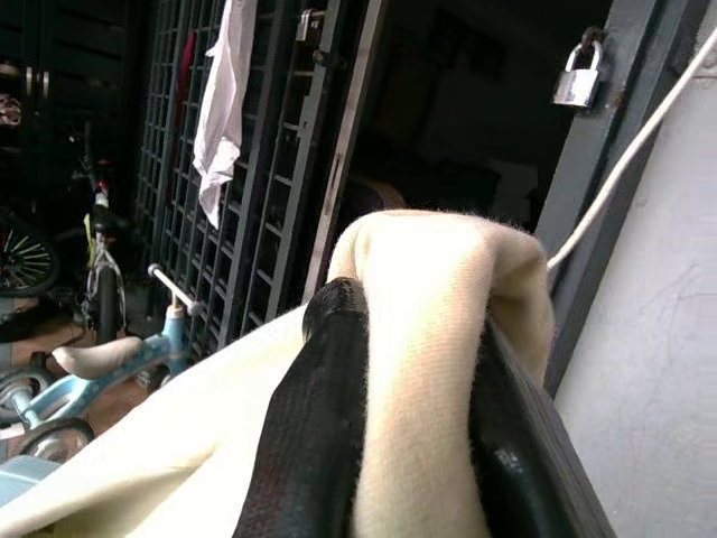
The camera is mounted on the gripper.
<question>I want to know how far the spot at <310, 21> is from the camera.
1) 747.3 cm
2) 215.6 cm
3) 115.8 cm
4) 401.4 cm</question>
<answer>3</answer>
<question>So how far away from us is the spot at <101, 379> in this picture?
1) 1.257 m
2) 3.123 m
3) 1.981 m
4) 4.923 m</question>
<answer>1</answer>
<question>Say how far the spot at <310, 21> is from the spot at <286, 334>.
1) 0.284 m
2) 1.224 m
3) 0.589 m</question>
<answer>2</answer>
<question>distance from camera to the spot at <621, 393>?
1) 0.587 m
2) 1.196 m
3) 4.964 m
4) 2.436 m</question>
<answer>1</answer>
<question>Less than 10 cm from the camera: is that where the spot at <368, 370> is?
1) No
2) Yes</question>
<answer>2</answer>
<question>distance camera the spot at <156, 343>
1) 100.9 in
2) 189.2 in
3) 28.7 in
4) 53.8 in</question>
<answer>4</answer>
